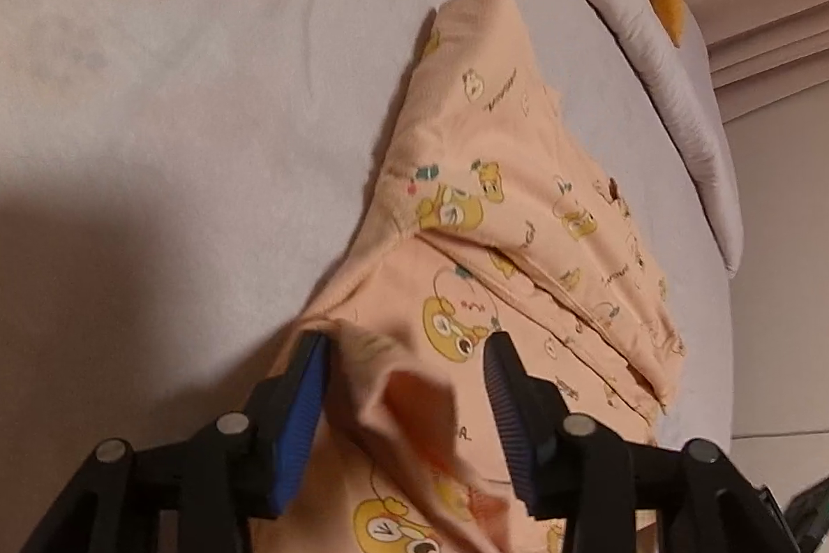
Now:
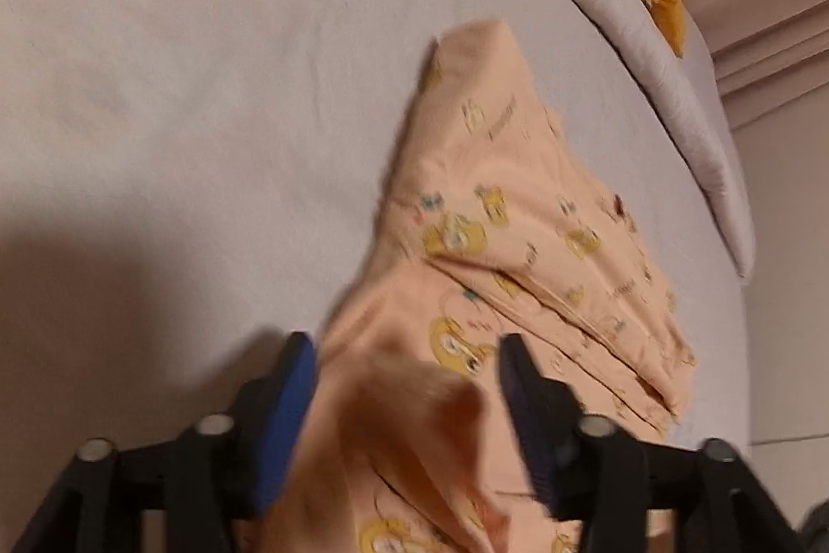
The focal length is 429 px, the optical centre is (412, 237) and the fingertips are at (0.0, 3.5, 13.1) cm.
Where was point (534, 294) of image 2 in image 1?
[529, 275]
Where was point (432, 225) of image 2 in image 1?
[426, 197]
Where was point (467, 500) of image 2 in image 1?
[463, 488]
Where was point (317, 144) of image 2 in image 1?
[307, 108]
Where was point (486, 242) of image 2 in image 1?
[482, 218]
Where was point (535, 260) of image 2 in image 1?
[533, 239]
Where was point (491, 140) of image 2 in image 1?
[490, 112]
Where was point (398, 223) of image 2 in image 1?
[391, 194]
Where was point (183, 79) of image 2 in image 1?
[166, 35]
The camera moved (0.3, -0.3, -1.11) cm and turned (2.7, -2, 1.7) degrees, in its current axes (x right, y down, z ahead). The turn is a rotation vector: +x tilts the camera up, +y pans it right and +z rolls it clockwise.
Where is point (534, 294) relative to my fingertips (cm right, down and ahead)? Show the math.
Match in image 1: (529, 275)
Lens distortion: too large to triangulate
Depth by eye ~ 21.8 cm
Right of the camera ~ 6.4 cm
Down from the camera ~ 3.0 cm
Offset = (right, down, depth) - fingertips = (6.4, 3.0, 21.8) - (0.0, 3.5, 13.1) = (6.4, -0.5, 8.7) cm
Would the fingertips close on that exact spot? no
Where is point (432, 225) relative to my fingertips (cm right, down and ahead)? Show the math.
Match in image 1: (426, 197)
Lens distortion: small
Without the rotation = (426, 197) rotated by (-2.7, 2, -1.7) degrees = (440, 217)
Shift in x = 440 - 432 = 8 px, too small to triangulate
Depth by eye ~ 16.6 cm
Right of the camera = (x - centre x) * depth / focal length = (432 - 412) * 16.6 / 429 = 0.8 cm
Down from the camera = (y - centre y) * depth / focal length = (225 - 237) * 16.6 / 429 = -0.5 cm
Offset = (right, down, depth) - fingertips = (0.8, -0.5, 16.6) - (0.0, 3.5, 13.1) = (0.8, -4.0, 3.5) cm
Would the fingertips close on that exact spot? no
